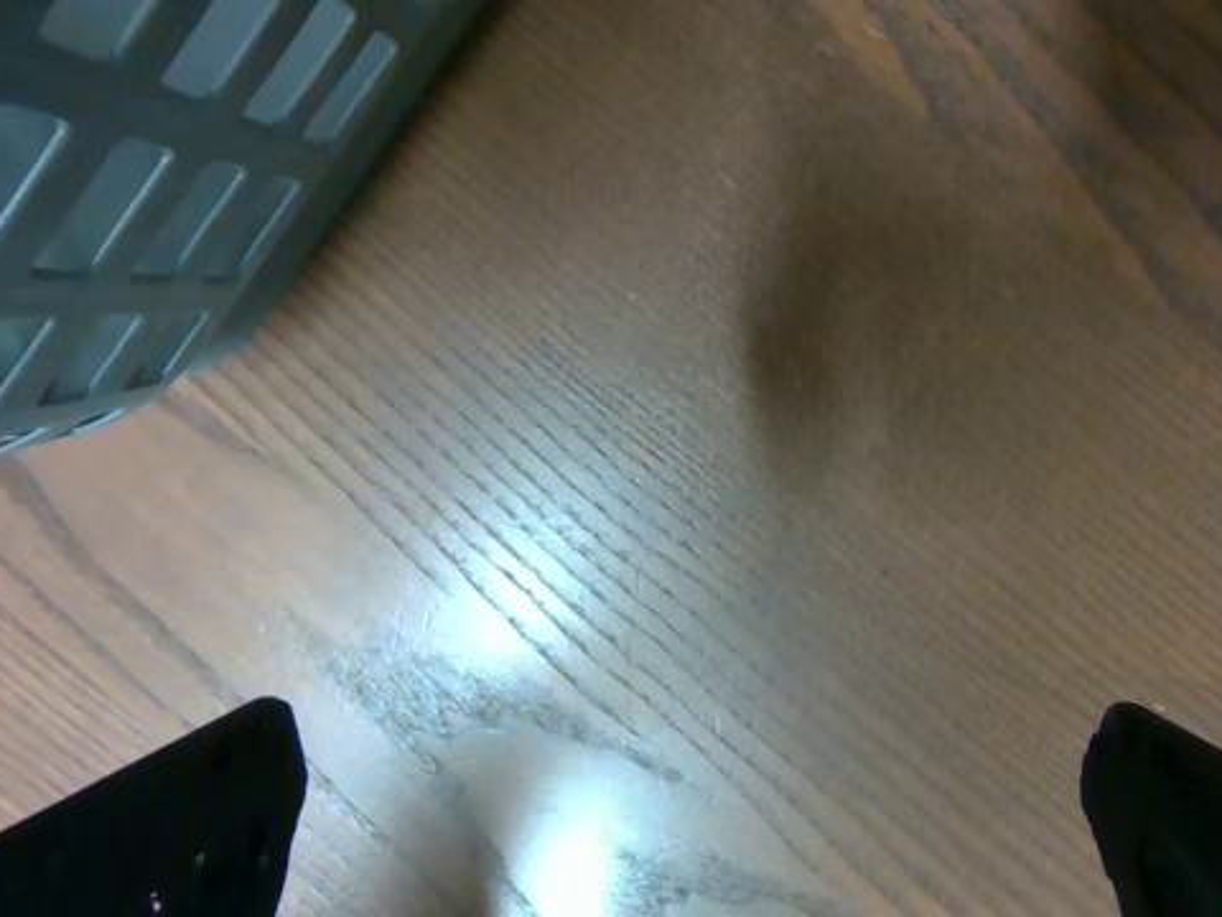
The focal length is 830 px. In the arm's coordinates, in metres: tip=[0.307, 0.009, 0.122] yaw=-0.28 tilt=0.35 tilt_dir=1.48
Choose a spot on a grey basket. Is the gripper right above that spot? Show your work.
Grey basket: at (123, 143)
Where the gripper would land: (719, 528)
Gap right in the picture: about -0.088 m
Gap up in the picture: about 0.078 m
Picture right, in the arm's axes = (cos(yaw), sin(yaw)) = (cos(-0.28), sin(-0.28)) = (0.961, -0.276)
Picture up, in the arm's axes = (-sin(yaw), cos(yaw)) = (0.276, 0.961)
Move = gap right * picture right + gap up * picture up = -0.088 * (0.961, -0.276) + 0.078 * (0.276, 0.961) = (-0.063, 0.099) m
New position = tip + move = (0.307, 0.009) + (-0.063, 0.099) = (0.244, 0.108) m
Distance to move = sqrt((-0.063)^2 + 0.099^2) = 0.117 m
Lined up (within 0.02 m)? 0.117 >= 0.02, so no
